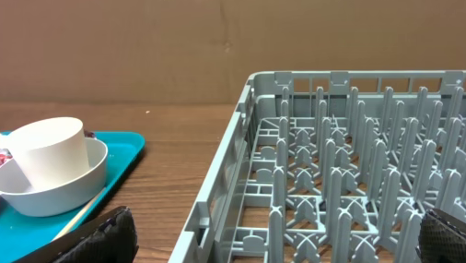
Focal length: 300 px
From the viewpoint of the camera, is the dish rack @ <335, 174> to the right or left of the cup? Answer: Right
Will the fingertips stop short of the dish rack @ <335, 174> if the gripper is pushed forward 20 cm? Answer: No
